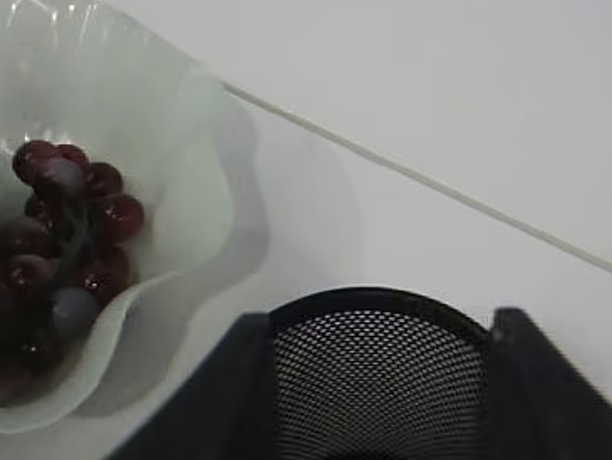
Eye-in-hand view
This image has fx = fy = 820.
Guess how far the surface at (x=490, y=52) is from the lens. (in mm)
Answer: Approx. 416 mm.
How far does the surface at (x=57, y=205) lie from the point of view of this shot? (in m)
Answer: Approx. 0.323 m.
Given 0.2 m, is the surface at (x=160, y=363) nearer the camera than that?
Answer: Nope.
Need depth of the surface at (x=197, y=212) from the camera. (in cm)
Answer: Approx. 30.9 cm.
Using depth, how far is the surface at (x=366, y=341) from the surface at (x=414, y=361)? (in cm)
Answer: Approx. 1.4 cm.
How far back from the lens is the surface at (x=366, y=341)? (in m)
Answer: Approx. 0.213 m.
